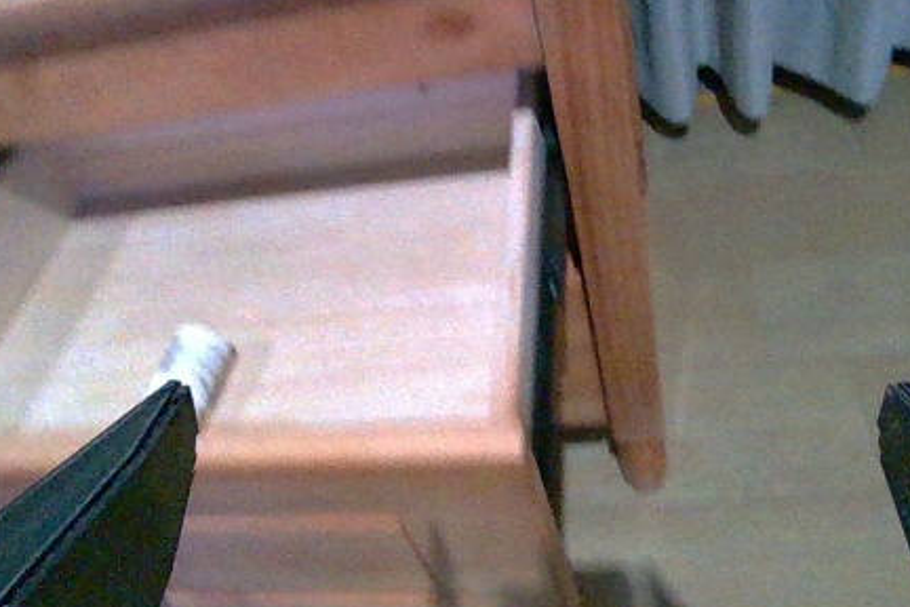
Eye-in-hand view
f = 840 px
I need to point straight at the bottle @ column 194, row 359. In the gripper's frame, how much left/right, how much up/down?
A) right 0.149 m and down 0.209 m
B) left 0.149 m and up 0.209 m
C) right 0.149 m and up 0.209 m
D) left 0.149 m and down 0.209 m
D
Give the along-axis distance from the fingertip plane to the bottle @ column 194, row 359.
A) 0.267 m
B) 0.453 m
A
